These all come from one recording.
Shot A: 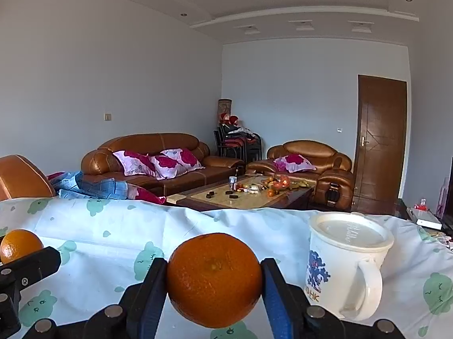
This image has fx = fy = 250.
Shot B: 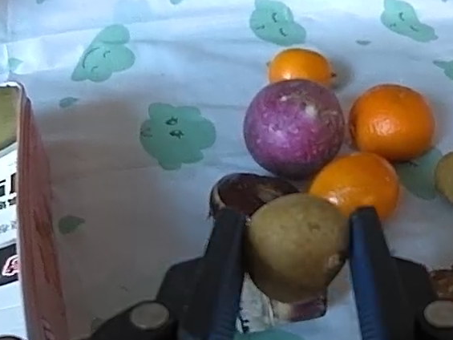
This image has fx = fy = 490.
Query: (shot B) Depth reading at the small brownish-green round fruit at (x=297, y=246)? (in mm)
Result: 105 mm
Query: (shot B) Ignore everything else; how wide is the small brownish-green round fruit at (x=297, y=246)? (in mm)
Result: 22 mm
